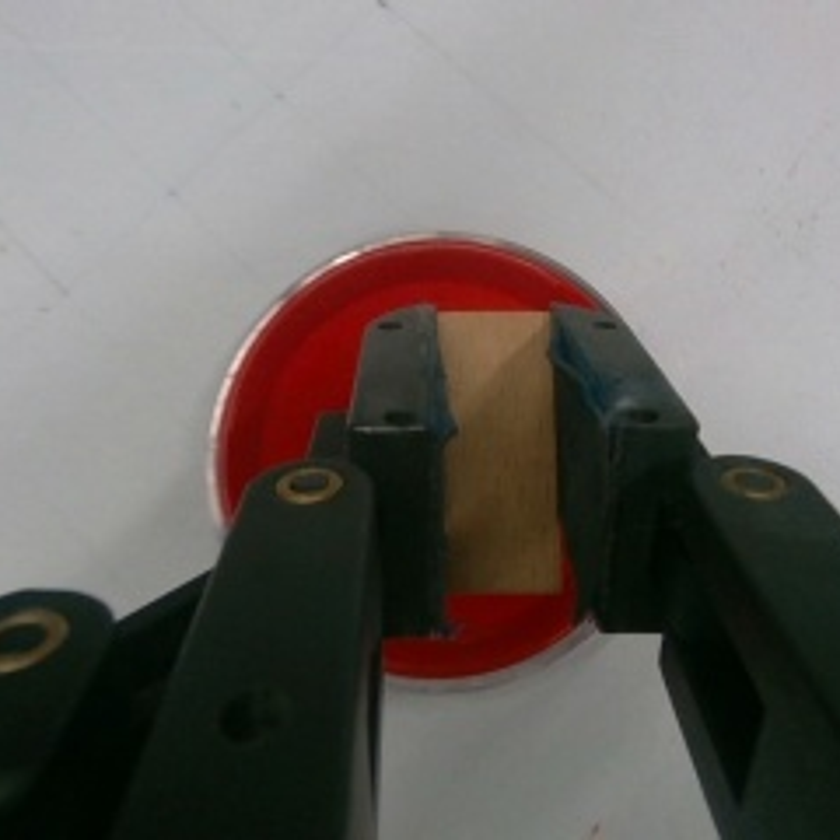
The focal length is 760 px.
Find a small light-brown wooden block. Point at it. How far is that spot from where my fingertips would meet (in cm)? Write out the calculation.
Where the fingertips would meet: at (485, 387), depth ≈ 10.8 cm
Small light-brown wooden block: at (502, 456), depth ≈ 10.0 cm
Forward = object depth − fingertip depth = 10.0 − 10.8 = -0.8 cm
Right of the fingertips ≈ 0.2 cm
Down from the fingertips ≈ 0.9 cm
Straight-line distance = √(forward² + right² + down²) = √((-0.8)² + 0.2² + 0.9²) = 1.2 cm
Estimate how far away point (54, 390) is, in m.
0.151
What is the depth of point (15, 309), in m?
0.154
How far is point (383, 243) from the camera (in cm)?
13.6
